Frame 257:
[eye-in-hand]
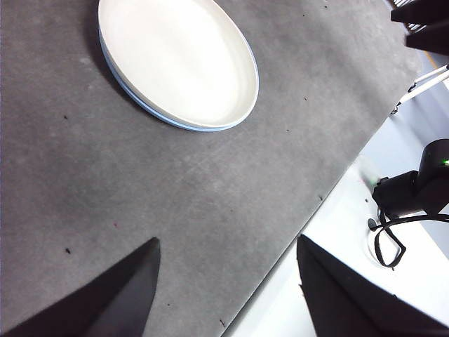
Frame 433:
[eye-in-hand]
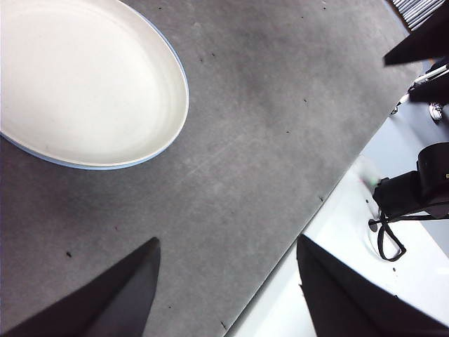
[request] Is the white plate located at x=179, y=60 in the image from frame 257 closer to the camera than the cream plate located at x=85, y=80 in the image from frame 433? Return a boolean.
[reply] false
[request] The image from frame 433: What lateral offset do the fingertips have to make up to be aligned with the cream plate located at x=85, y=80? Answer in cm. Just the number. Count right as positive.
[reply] -14.1
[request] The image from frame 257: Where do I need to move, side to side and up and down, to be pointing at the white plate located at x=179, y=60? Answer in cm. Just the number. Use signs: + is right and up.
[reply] [-6.3, 5.9]
